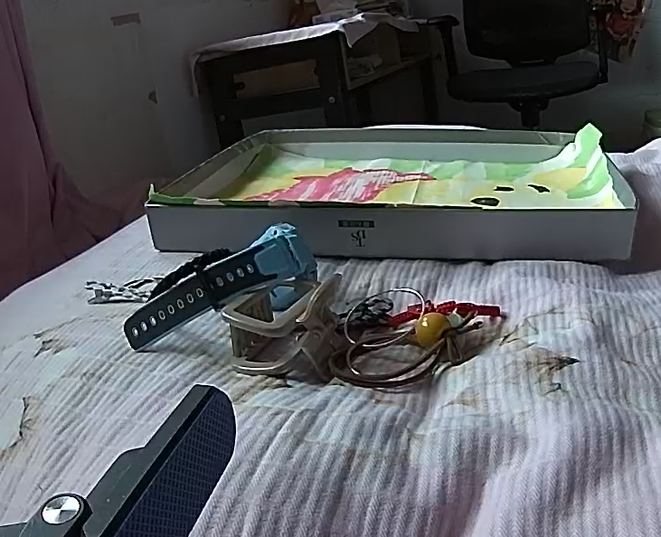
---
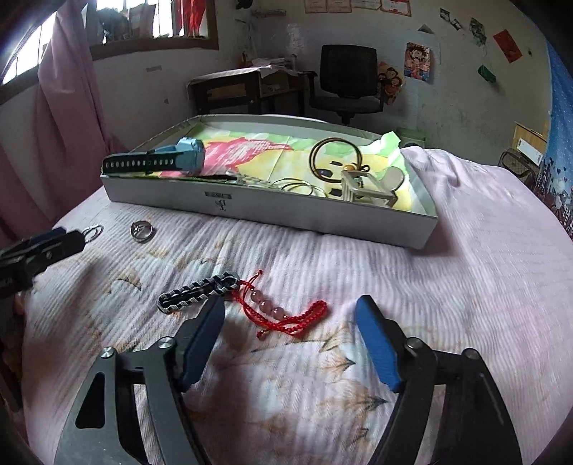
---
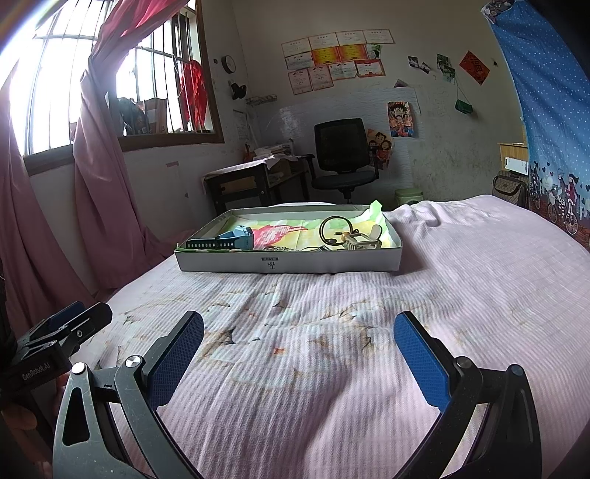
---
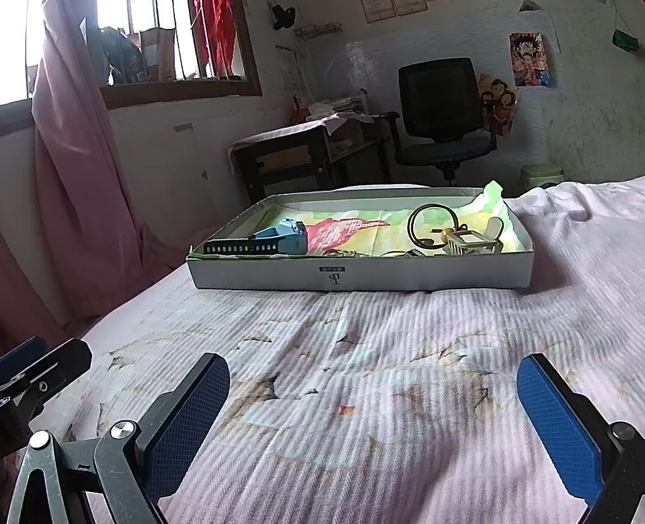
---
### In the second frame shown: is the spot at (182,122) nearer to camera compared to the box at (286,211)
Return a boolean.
False

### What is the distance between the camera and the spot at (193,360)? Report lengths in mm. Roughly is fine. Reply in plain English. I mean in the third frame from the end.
I'd estimate 67 mm.

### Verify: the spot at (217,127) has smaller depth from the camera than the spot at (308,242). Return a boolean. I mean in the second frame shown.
False

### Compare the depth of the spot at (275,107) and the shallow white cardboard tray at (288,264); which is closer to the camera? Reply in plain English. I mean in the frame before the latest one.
It's the shallow white cardboard tray at (288,264).

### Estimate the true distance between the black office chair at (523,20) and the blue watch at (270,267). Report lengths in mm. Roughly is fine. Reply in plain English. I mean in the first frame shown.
Just about 1865 mm.

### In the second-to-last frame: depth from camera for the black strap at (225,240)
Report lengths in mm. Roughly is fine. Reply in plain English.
Looks like 339 mm.

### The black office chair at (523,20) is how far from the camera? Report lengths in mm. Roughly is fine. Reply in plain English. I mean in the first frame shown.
It's 1772 mm away.

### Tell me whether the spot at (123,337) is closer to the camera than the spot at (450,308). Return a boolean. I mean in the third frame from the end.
True

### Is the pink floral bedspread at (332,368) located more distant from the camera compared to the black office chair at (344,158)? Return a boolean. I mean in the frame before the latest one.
False

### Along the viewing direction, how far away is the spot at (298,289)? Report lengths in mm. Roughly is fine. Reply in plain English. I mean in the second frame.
135 mm.

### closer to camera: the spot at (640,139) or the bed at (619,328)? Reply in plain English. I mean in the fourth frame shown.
The bed at (619,328) is the nearer one.

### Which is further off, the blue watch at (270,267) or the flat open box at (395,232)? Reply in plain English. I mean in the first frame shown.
The flat open box is farther.

